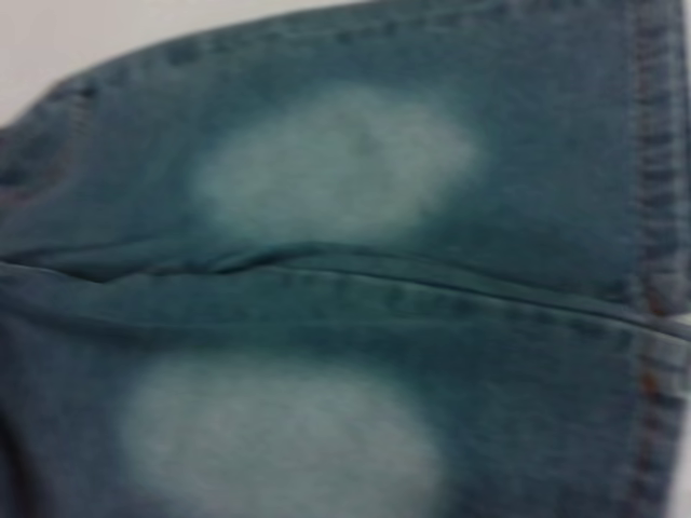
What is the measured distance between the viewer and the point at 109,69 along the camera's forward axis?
0.48 meters

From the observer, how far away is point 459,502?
265mm

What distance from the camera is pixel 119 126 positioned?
45.7 centimetres

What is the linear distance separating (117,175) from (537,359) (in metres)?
0.31

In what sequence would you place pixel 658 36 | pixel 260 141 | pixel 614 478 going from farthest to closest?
pixel 260 141
pixel 658 36
pixel 614 478

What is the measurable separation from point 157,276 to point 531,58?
22.6 cm

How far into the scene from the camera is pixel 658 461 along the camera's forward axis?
23.9cm

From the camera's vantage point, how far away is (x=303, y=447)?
305mm

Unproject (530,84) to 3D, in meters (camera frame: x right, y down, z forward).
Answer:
(0.089, -0.089, 0.331)

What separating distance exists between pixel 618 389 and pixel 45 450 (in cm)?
30.6

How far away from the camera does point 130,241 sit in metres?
0.41

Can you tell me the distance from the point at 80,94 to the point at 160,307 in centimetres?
23.1

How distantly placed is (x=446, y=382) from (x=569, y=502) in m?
0.07

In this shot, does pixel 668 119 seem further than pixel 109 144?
No

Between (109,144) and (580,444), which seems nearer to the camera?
(580,444)

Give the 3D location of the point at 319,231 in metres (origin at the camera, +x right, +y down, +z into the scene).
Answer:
(-0.019, -0.016, 0.351)

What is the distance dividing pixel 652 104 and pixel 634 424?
0.15 meters

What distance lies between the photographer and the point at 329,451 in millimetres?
299

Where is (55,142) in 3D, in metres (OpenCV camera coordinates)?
(-0.216, -0.085, 0.479)

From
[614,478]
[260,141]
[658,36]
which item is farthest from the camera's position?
[260,141]

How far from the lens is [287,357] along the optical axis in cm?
32.8

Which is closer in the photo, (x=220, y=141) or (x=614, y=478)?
(x=614, y=478)

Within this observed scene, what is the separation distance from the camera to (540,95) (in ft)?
1.07
